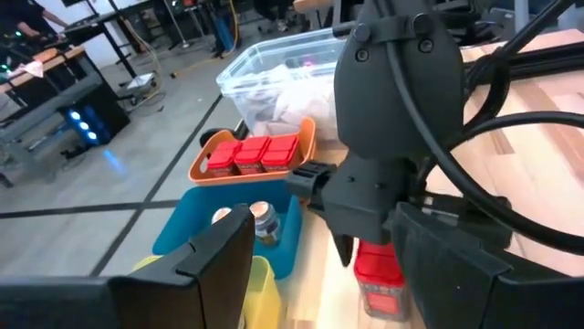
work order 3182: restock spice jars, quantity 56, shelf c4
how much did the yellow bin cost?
i can't tell its price from a photo.

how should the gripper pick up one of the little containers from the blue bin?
close gently around its sides and lift it straight up so it clears the bin's walls.

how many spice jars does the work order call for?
56 jars

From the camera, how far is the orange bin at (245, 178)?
about 45.8 cm

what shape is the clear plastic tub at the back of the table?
it's roughly a rectangular box with an open top and a rim around it.

